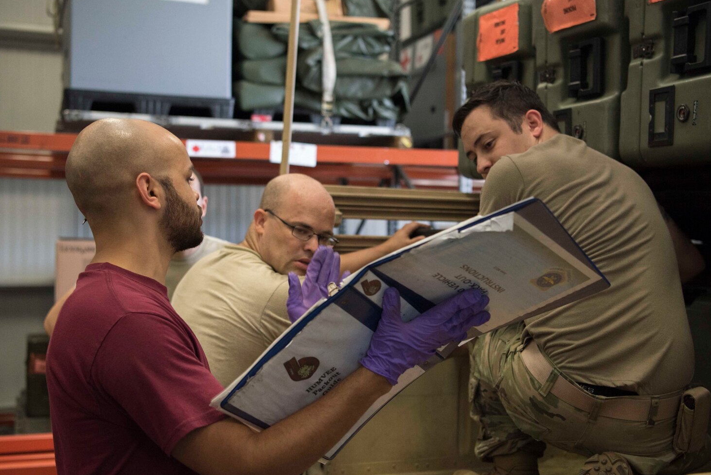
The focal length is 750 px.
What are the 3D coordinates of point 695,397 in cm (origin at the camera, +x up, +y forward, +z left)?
(-44, 204, -94)

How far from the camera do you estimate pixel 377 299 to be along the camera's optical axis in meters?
1.36

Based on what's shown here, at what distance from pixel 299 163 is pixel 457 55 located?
5.84 ft

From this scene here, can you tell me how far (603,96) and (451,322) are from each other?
1890 millimetres

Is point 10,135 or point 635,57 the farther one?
point 10,135

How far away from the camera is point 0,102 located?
24.0 ft

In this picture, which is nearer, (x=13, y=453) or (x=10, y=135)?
(x=13, y=453)

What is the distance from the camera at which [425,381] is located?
2823mm

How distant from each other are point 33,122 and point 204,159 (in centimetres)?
283

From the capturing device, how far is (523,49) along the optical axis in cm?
335

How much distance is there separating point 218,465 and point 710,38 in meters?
2.09

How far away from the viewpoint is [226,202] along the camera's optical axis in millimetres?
7856

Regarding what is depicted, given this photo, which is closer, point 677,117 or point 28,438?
point 677,117

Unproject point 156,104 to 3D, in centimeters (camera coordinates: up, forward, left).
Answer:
(84, 478, 125)

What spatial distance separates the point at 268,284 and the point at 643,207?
116 cm

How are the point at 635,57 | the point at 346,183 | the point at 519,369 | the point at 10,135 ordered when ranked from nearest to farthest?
the point at 519,369
the point at 635,57
the point at 10,135
the point at 346,183

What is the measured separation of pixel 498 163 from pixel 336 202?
0.82 metres

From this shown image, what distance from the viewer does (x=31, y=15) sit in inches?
292

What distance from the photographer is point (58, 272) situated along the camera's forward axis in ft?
16.6

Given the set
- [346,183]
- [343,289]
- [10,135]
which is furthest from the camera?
[346,183]

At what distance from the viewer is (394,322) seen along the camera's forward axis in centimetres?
136

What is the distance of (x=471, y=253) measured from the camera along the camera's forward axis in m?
1.27

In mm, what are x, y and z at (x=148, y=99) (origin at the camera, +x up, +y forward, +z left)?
(861, 4735, 1293)
